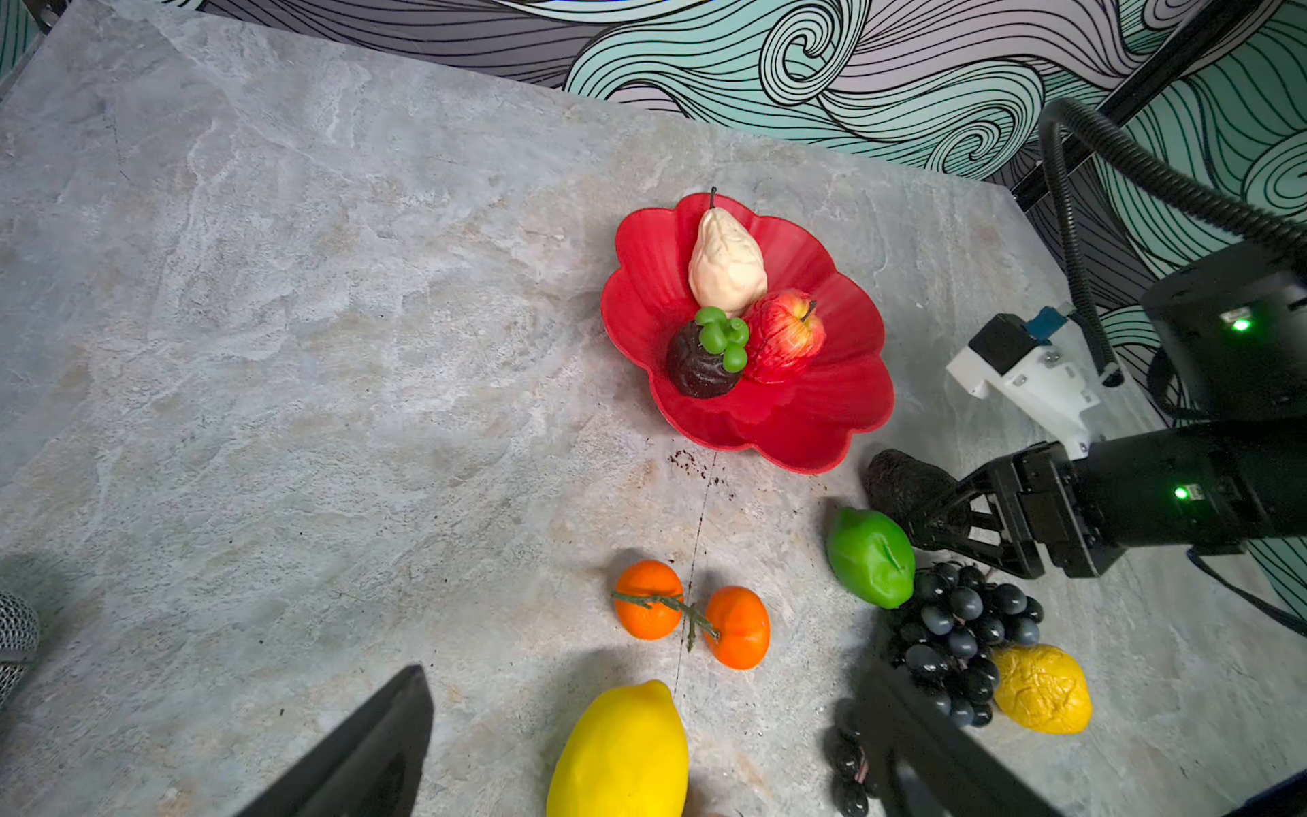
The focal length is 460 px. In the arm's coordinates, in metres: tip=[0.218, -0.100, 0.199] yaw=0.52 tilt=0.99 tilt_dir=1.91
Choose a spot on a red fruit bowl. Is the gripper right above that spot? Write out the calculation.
Red fruit bowl: pixel (800, 418)
Spot straight below the gripper: (547, 687)
Gap right in the picture ≈ 0.190 m
Gap up in the picture ≈ 0.181 m
Picture right, in the arm's axes = (cos(yaw), sin(yaw)) = (cos(0.52), sin(0.52)) = (0.868, 0.497)
Picture up, in the arm's axes = (-sin(yaw), cos(yaw)) = (-0.497, 0.868)
Move = gap right * picture right + gap up * picture up = 0.190 * (0.868, 0.497) + 0.181 * (-0.497, 0.868) = (0.075, 0.252) m
New position = tip + move = (0.218, -0.100) + (0.075, 0.252) = (0.293, 0.152) m
Distance to move = sqrt(0.075^2 + 0.252^2) = 0.263 m
Lined up (within 0.02 m)? 0.263 >= 0.02, so no
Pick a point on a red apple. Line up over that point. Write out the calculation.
Red apple: pixel (787, 333)
Spot straight below the gripper: (547, 687)
Gap right in the picture ≈ 0.153 m
Gap up in the picture ≈ 0.217 m
Picture right, in the arm's axes = (cos(yaw), sin(yaw)) = (cos(0.52), sin(0.52)) = (0.868, 0.497)
Picture up, in the arm's axes = (-sin(yaw), cos(yaw)) = (-0.497, 0.868)
Move = gap right * picture right + gap up * picture up = 0.153 * (0.868, 0.497) + 0.217 * (-0.497, 0.868) = (0.025, 0.264) m
New position = tip + move = (0.218, -0.100) + (0.025, 0.264) = (0.243, 0.164) m
Distance to move = sqrt(0.025^2 + 0.264^2) = 0.265 m
Lined up before moving (within 0.02 m)? 0.265 >= 0.02, so no
